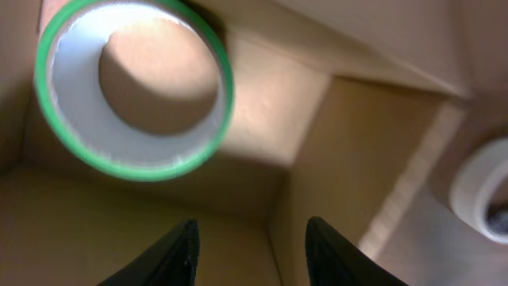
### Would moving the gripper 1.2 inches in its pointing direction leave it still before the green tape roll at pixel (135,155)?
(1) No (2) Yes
(2)

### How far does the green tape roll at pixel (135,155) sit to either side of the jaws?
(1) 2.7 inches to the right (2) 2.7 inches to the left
(2)

